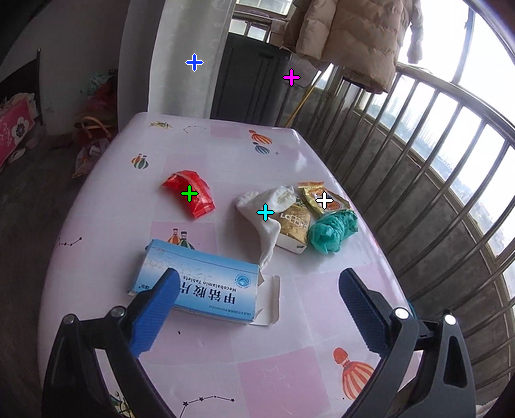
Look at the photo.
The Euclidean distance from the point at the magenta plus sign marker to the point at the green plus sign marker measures 127 cm.
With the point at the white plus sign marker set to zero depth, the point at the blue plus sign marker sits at 23 cm.
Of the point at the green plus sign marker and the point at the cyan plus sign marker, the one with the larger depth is the point at the green plus sign marker.
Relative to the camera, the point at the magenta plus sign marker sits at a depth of 115 cm.
